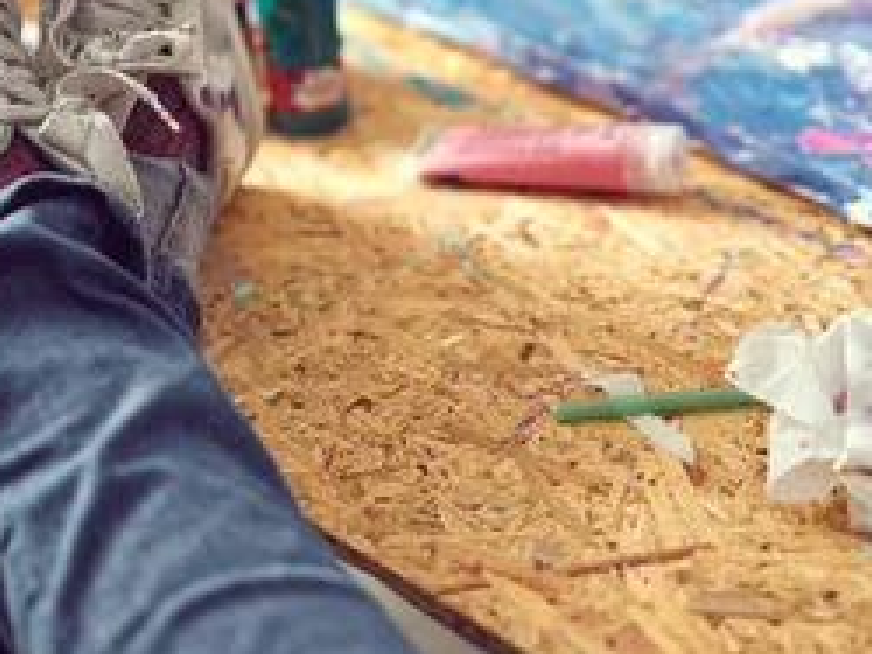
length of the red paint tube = 10.5cm.
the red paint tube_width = 2.5cm.
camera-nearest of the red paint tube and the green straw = The green straw.
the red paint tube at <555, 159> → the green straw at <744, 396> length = 16.6cm.
